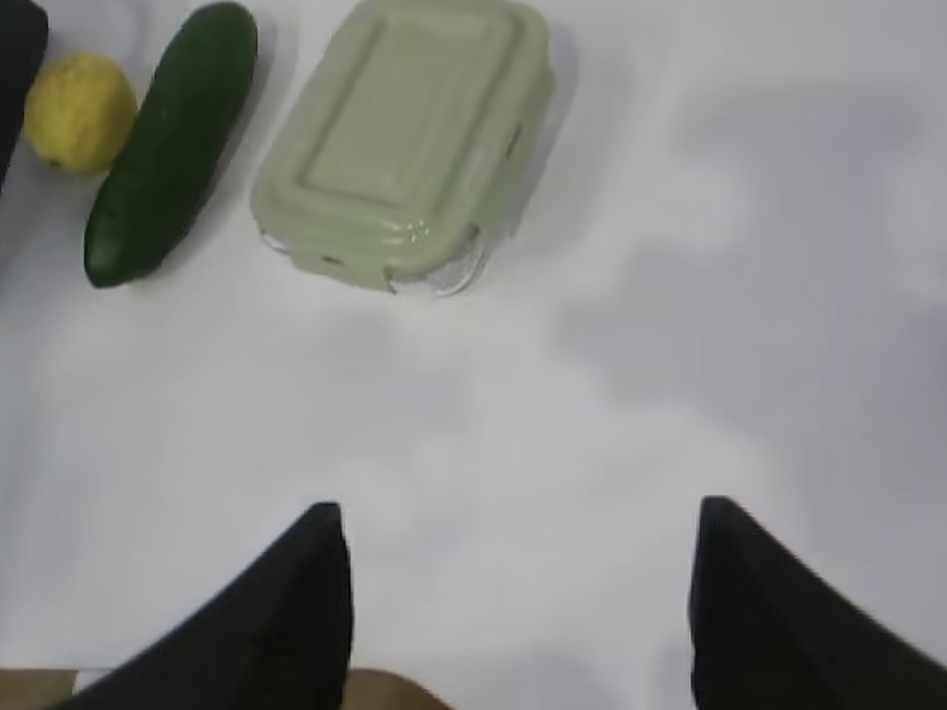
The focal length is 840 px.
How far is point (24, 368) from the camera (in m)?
0.421
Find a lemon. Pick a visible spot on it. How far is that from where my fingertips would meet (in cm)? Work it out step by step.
Where the fingertips would meet: at (514, 558), depth: about 12.1 cm
Lemon: at (81, 112), depth: about 42.9 cm
Forward = object depth - fingertip depth = 42.9 - 12.1 = 30.8 cm
Right of the fingertips: about -22.2 cm
Down from the fingertips: about -16.1 cm
Total distance = sqrt(forward^2 + right^2 + down^2) = sqrt(30.8^2 + (-22.2)^2 + (-16.1)^2) = 41.2 cm
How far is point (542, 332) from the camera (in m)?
0.374
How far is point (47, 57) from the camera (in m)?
0.507
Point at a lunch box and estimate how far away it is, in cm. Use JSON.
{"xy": [409, 138], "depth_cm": 35.3}
